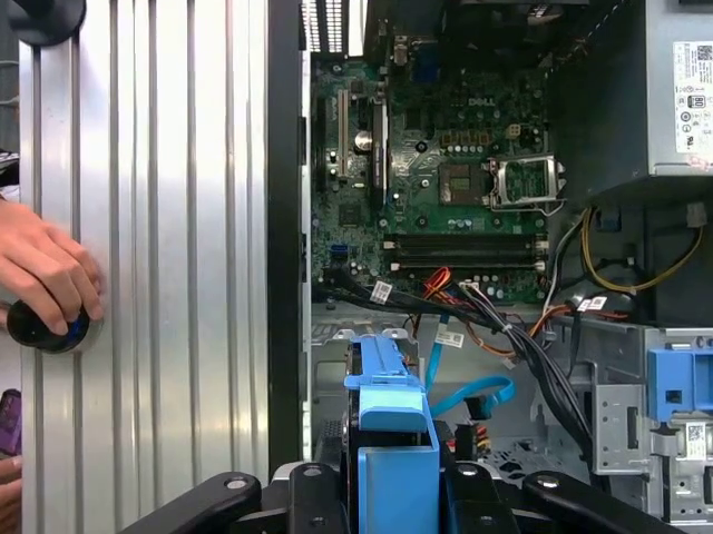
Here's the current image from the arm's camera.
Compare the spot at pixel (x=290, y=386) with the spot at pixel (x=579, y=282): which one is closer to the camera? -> The spot at pixel (x=290, y=386).
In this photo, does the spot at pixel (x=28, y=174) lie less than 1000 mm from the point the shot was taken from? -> Yes.
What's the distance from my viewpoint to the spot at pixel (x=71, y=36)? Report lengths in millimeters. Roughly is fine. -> Around 456 mm.
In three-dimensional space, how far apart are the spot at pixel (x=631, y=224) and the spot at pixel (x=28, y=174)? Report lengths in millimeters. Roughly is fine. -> Around 625 mm.
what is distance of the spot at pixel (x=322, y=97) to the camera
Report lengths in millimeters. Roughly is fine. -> Around 439 mm.
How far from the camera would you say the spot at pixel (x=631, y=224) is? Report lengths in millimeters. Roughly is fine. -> Around 453 mm.
